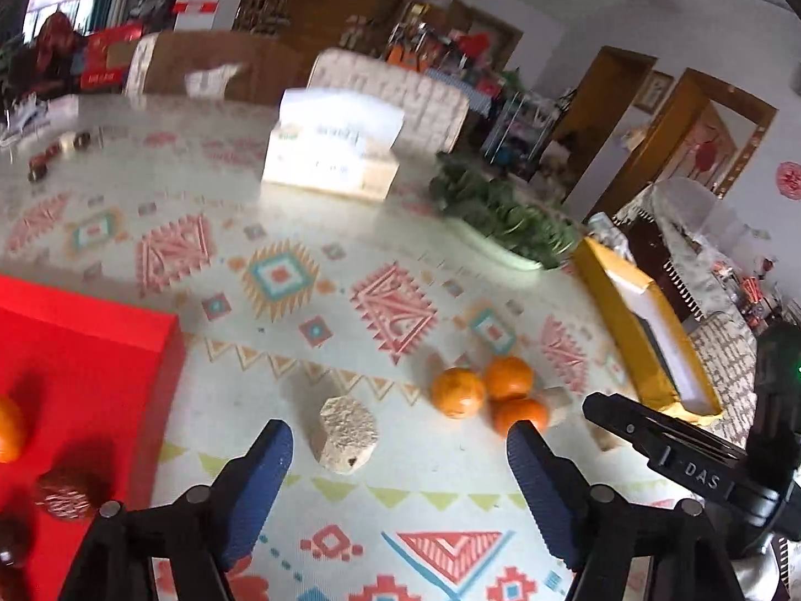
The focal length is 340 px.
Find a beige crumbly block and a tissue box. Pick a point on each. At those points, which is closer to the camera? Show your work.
Beige crumbly block: pixel (344, 445), depth ≈ 15.4 cm
Tissue box: pixel (301, 159), depth ≈ 29.6 cm
Depths: 15.4 < 29.6
Closer to the camera: beige crumbly block
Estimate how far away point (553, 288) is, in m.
0.399
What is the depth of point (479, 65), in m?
2.115
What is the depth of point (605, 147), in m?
2.338
